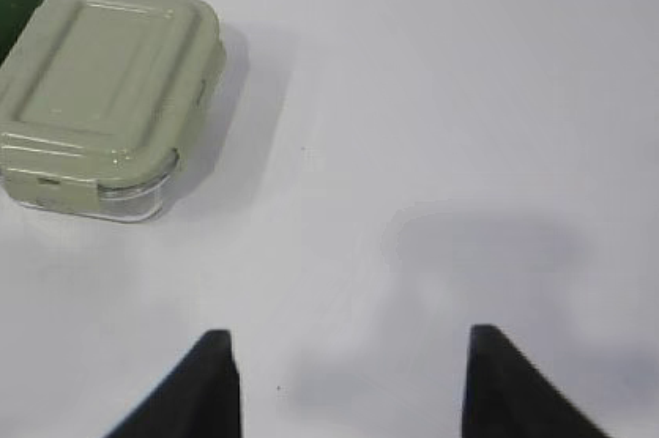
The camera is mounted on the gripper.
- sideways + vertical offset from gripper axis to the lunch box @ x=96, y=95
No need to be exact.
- 0.12 m to the left / 0.03 m down
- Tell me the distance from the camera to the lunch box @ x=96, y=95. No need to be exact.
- 0.39 m
